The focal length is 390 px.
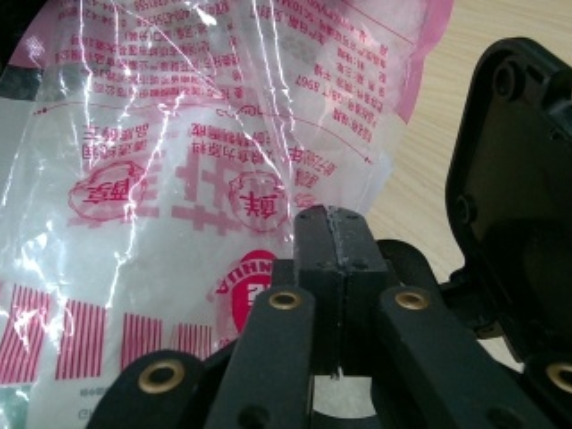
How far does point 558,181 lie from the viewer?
0.286 ft

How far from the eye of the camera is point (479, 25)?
1.283ft

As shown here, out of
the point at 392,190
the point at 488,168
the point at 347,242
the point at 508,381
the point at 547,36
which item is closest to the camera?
the point at 508,381

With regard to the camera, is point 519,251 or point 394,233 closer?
point 519,251

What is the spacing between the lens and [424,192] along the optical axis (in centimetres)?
27.4

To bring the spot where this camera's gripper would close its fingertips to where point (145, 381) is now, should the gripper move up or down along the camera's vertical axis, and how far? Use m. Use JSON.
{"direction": "down", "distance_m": 0.018}

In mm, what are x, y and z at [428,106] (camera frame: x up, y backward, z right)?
(93, -333, 123)

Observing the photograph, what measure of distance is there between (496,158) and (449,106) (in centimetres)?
23.9

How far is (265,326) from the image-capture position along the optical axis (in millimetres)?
65

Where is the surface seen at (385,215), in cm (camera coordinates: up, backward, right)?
(-0.1, -27.2, 7.0)

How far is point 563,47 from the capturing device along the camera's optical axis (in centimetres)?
33.1

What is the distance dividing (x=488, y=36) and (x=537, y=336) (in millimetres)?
362

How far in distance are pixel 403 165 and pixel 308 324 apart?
25.4 cm

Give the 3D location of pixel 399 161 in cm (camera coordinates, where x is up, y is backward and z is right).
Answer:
(4.1, -30.1, 8.8)

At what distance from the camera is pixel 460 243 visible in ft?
0.463

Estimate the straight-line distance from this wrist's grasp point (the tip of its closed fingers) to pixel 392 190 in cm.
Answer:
18.6

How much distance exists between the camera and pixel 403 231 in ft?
0.848

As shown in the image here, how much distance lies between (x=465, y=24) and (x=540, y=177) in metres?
0.381

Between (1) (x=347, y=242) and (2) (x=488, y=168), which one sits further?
(2) (x=488, y=168)

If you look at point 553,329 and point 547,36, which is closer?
point 553,329

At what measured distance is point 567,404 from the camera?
0.163ft

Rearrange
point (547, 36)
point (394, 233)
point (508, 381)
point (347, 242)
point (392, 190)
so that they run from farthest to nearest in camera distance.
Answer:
point (547, 36)
point (392, 190)
point (394, 233)
point (347, 242)
point (508, 381)

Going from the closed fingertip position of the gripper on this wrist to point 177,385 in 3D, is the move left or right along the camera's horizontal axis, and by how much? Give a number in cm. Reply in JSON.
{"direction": "left", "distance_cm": 2.6}

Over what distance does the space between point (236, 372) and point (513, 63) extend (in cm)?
9.5

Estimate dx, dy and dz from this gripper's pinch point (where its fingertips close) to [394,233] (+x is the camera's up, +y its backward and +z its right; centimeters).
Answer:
(-0.6, -14.7, 6.2)

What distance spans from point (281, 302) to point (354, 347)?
21 millimetres

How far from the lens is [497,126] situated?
0.108m
